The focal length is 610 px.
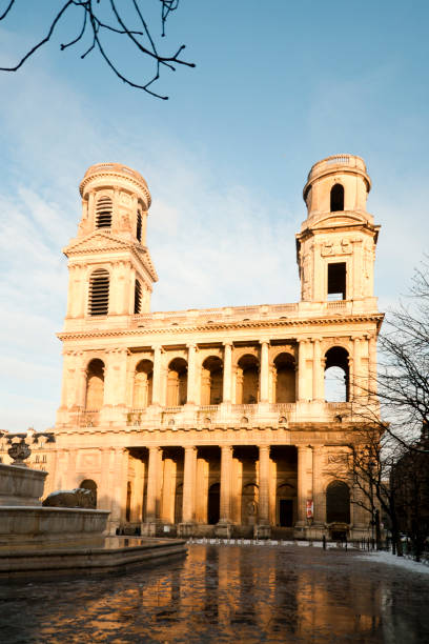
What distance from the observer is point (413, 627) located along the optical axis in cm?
920

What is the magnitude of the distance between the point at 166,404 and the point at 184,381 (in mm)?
2705

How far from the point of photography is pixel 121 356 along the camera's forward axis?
49.6m

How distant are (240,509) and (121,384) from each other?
13392 mm

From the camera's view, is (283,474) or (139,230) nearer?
(283,474)

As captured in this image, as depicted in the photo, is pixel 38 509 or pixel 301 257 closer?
pixel 38 509

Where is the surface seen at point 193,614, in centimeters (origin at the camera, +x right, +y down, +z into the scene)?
(-33, 471, 990)

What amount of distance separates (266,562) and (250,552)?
5.54 meters

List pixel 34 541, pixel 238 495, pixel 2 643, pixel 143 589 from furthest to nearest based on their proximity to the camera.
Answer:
pixel 238 495 → pixel 34 541 → pixel 143 589 → pixel 2 643

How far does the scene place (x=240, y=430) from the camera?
4462 cm

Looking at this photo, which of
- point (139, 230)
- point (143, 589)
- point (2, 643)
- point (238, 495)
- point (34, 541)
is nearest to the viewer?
point (2, 643)

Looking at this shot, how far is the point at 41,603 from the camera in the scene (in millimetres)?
10047

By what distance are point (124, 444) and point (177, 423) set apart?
173 inches

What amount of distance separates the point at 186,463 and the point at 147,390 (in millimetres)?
9284

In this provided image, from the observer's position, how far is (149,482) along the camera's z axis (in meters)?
46.2

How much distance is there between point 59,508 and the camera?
1661 centimetres

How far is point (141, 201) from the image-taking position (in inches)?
2251

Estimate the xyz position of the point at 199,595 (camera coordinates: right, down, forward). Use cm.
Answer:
(-30, 540, 1216)

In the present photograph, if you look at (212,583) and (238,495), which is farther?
(238,495)

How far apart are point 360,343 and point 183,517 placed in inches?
704

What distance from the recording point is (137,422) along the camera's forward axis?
47.8m

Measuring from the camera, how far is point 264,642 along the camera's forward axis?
7824mm

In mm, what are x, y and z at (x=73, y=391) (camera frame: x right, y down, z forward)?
(-11513, 5692, 49969)
